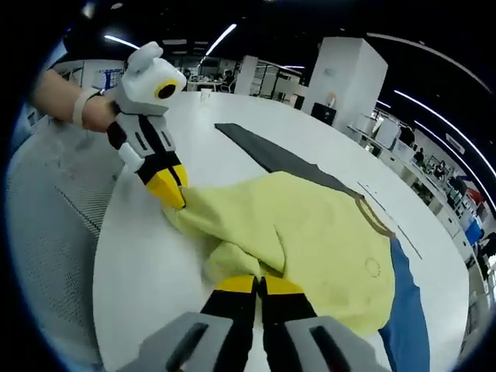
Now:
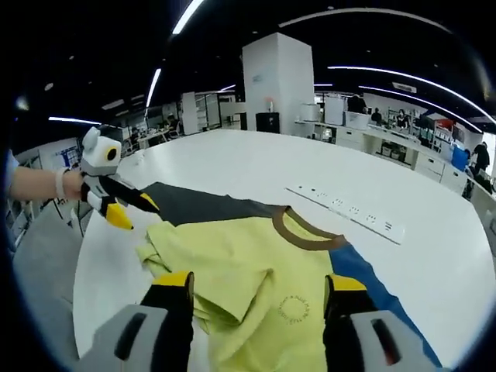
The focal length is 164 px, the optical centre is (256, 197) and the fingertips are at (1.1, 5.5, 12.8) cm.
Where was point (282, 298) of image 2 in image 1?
[366, 257]
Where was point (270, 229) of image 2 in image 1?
[354, 206]
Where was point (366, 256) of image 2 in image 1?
[406, 253]
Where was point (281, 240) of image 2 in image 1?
[362, 217]
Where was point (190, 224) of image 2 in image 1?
[290, 175]
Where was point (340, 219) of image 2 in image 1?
[391, 222]
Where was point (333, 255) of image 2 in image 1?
[391, 243]
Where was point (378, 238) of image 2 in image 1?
[411, 247]
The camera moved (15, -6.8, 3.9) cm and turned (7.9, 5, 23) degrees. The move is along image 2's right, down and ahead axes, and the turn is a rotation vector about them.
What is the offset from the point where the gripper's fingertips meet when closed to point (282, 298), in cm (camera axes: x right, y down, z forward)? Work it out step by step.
In image 1: (366, 257)
Lens distortion: too large to triangulate
Depth by eye ≈ 16.2 cm
Right of the camera ≈ 3.0 cm
Down from the camera ≈ 11.7 cm
Offset = (right, down, depth) - fingertips = (3.0, 11.7, 16.2) - (1.1, 5.5, 12.8) = (1.9, 6.2, 3.4) cm
Between the fingers? no
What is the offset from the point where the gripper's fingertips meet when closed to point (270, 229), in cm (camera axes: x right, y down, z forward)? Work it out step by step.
In image 1: (354, 206)
Lens distortion: too large to triangulate
Depth by eye ≈ 26.6 cm
Right of the camera = (x - centre x) * depth / focal length = (270 - 256) * 26.6 / 164 = 2.3 cm
Down from the camera = (y - centre y) * depth / focal length = (229 - 197) * 26.6 / 164 = 5.2 cm
Offset = (right, down, depth) - fingertips = (2.3, 5.2, 26.6) - (1.1, 5.5, 12.8) = (1.2, -0.3, 13.8) cm
Between the fingers? no
